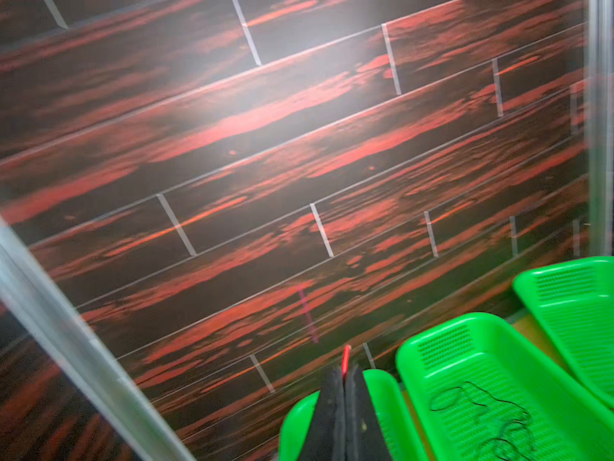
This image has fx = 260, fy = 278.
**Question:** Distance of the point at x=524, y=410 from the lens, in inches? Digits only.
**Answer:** 17.7

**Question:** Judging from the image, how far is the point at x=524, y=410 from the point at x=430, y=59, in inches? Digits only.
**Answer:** 26.2

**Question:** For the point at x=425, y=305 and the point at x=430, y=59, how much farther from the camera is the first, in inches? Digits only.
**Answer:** 5.2

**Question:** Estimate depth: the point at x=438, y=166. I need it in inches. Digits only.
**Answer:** 20.4

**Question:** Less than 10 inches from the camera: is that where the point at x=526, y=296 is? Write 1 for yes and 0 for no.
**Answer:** 0

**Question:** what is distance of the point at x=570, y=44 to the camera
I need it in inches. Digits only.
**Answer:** 20.0

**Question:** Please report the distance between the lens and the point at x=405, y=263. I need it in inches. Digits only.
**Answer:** 22.0

